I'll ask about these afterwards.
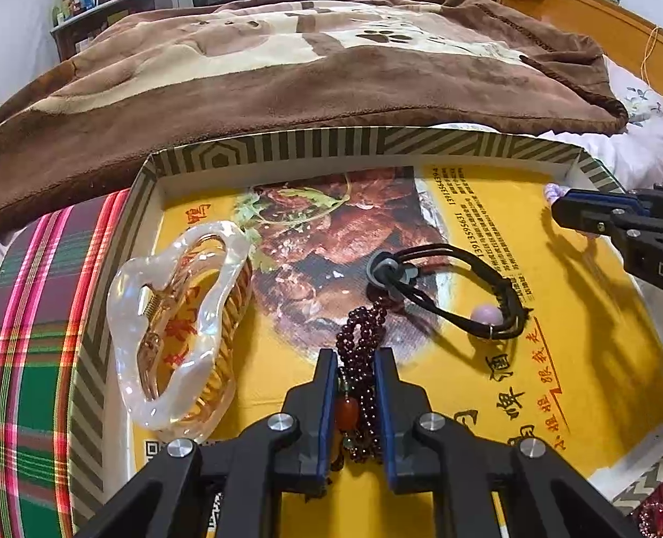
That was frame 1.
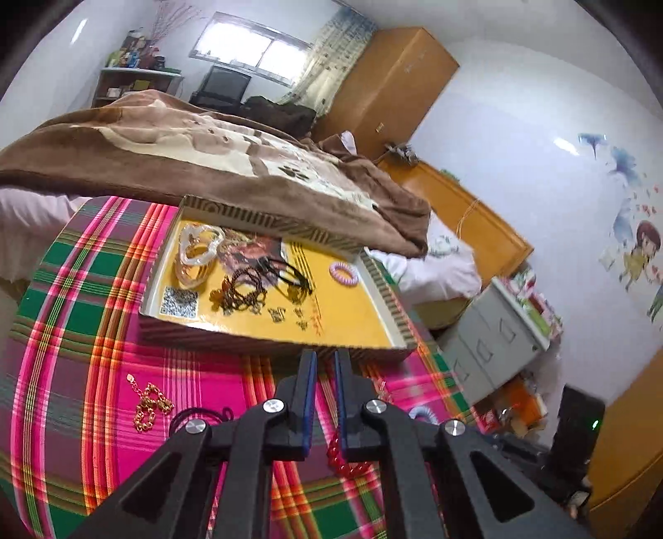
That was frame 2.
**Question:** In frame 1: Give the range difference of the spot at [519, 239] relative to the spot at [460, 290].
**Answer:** 2.4 cm

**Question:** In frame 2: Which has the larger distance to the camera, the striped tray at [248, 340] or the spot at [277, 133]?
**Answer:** the spot at [277, 133]

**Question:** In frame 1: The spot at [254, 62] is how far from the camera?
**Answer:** 47.6 cm

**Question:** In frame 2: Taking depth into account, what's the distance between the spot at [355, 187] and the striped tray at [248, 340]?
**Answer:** 132.0 cm

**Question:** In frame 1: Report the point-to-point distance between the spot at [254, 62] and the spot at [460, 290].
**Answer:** 52.7 cm

